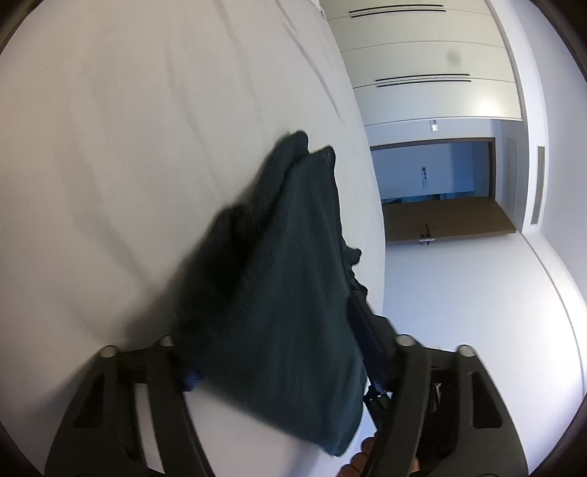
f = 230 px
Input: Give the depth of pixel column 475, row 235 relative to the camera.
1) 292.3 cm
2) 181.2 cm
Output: 2
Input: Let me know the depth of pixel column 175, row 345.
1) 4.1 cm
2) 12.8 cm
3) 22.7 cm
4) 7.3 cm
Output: 4
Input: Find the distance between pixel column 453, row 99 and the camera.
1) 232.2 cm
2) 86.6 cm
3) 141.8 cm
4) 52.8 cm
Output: 3
